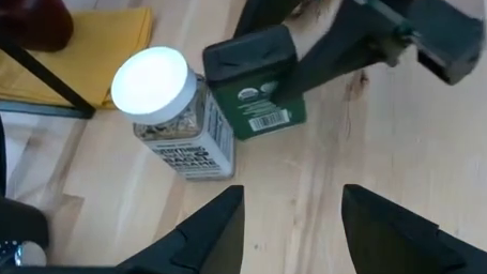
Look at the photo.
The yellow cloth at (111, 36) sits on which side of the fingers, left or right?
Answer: left
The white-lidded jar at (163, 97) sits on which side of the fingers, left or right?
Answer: left
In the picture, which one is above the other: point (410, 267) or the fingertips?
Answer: the fingertips
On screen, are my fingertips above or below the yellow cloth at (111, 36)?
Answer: below
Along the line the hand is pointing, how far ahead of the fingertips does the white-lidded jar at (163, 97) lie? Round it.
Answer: ~3 in
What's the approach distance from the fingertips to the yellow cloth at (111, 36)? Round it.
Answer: ~11 in
